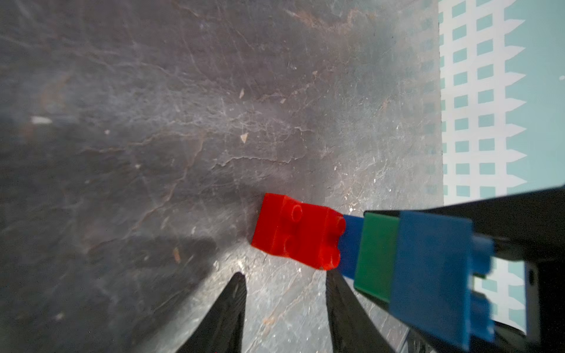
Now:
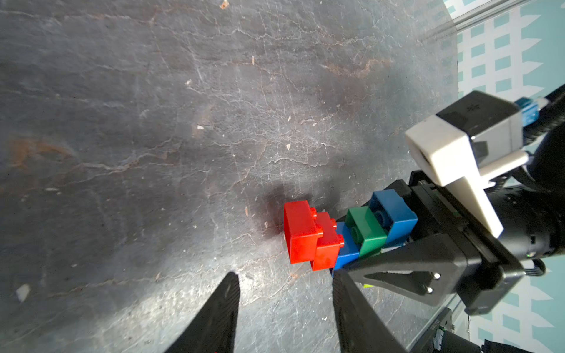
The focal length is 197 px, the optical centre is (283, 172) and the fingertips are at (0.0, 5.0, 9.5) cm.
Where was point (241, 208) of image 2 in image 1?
[165, 253]
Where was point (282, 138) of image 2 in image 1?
[232, 126]
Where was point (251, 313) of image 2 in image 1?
out of view
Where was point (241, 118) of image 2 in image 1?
[145, 97]
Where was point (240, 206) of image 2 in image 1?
[164, 251]
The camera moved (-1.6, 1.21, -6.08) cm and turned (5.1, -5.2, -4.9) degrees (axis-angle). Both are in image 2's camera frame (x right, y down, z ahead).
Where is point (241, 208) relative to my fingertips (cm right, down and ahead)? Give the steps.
In image 1: (165, 253)
Lens distortion: small
Corrected for the turn = (165, 253) rotated by (-5.1, 5.2, 4.9) degrees = (177, 260)
Parallax in x = 177 - 241 = -64 px
Pixels from centre = 177 - 283 = -106 px
Depth = (focal length × move right - pixels from centre × move ahead) / parallax = (197 × (-1.6) - (-106) × (-6.08)) / (-64) = (-315.2 - 644.48) / (-64) = -959.68 / (-64) = 15.0 cm
Right of the camera = (x - centre x) × depth / focal length = (241 - 283) × 15.0 / 197 = -3.2 cm
Down from the camera = (y - centre y) × depth / focal length = (208 - 172) × 15.0 / 197 = 2.7 cm
From the fingertips = (right, down, depth) - fingertips = (-3.2, 2.7, 15.0) - (0.0, 5.0, 9.5) = (-3.2, -2.3, 5.5) cm
Would closing now pinch that exact spot? no
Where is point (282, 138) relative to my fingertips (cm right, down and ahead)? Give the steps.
In image 1: (232, 126)
Lens distortion: small
Corrected for the turn = (232, 126) rotated by (-5.1, 5.2, 4.9) degrees = (255, 142)
Parallax in x = 255 - 282 = -27 px
Pixels from centre = 255 - 283 = -28 px
Depth = (focal length × move right - pixels from centre × move ahead) / parallax = (197 × (-1.6) - (-28) × (-6.08)) / (-27) = (-315.2 - 170.24) / (-27) = -485.44 / (-27) = 18.0 cm
Right of the camera ≈ -0.1 cm
Down from the camera ≈ -2.9 cm
From the fingertips = (right, down, depth) - fingertips = (-0.1, -2.9, 18.0) - (0.0, 5.0, 9.5) = (-0.1, -7.9, 8.5) cm
Would closing now pinch that exact spot? no
